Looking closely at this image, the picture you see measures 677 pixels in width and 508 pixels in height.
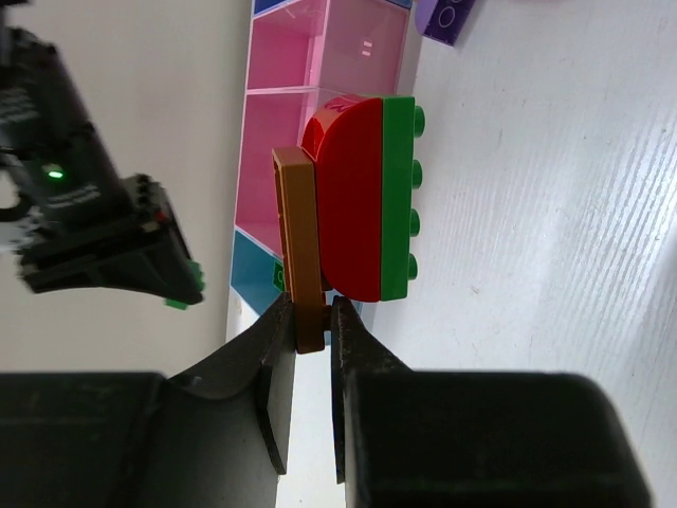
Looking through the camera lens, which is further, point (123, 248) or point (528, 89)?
point (123, 248)

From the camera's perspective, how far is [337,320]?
4.56 inches

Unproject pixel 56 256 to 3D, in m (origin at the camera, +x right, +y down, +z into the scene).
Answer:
(-0.183, -0.001, 0.275)

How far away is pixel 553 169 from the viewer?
0.240 metres

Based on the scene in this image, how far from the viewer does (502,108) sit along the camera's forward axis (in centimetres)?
26.8

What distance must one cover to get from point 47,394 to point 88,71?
25.72 inches

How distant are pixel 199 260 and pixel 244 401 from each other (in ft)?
2.212

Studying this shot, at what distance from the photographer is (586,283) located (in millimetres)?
226

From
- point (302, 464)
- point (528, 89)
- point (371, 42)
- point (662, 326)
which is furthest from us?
point (302, 464)

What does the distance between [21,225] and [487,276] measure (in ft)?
1.057

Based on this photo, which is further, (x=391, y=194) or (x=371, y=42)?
(x=371, y=42)

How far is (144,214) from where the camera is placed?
0.289 metres

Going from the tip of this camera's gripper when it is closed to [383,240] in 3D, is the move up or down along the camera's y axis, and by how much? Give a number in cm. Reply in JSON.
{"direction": "up", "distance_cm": 2.2}

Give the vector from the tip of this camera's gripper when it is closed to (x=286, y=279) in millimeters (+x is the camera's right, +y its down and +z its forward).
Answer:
(-10, -9, -9)

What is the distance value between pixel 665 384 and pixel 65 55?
0.687m

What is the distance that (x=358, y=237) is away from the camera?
0.123m

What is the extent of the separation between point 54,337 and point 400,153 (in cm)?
68.1

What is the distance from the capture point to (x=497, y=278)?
0.273 metres

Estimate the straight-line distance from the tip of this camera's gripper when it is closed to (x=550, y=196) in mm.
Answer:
171

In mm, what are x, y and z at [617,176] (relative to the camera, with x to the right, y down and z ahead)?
(148, -42, 212)

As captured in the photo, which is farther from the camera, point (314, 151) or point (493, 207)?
point (493, 207)

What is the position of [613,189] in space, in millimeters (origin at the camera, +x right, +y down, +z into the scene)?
(147, -35, 214)

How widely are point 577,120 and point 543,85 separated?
0.033 m

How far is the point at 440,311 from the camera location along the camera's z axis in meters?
0.316

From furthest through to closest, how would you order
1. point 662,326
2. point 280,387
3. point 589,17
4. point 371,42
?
point 371,42 > point 589,17 > point 662,326 > point 280,387

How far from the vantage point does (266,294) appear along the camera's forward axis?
1.601 ft

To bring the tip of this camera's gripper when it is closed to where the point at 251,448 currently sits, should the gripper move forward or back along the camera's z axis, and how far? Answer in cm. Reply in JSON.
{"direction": "back", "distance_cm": 8.4}
